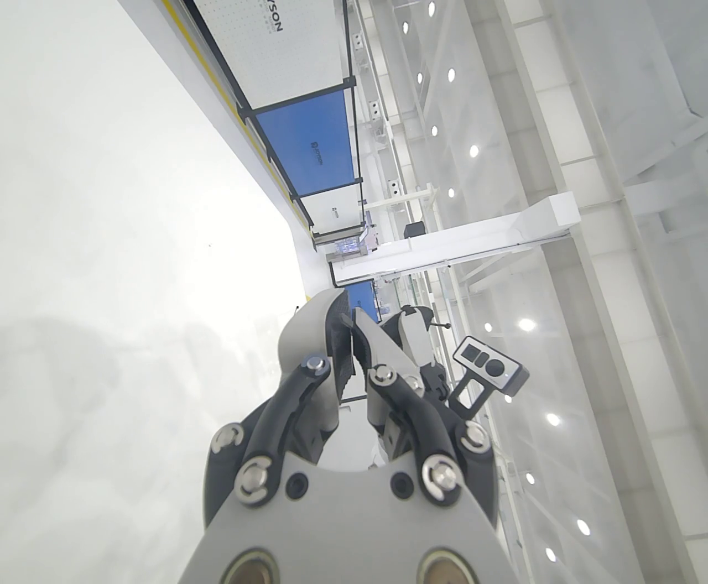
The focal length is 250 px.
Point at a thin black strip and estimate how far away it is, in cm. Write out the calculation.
Pixel: (350, 82)
Endpoints: (244, 115), (355, 80)
Apparent size = √((355 - 244)² + (115 - 80)²) = 116 px
True size ≈ 84.5 cm
Depth = focal length × true size / apparent size = 250 × 84.5 / 116 = 182.1 cm
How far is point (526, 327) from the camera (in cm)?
333.8
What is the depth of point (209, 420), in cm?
25.0
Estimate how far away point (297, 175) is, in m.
2.444
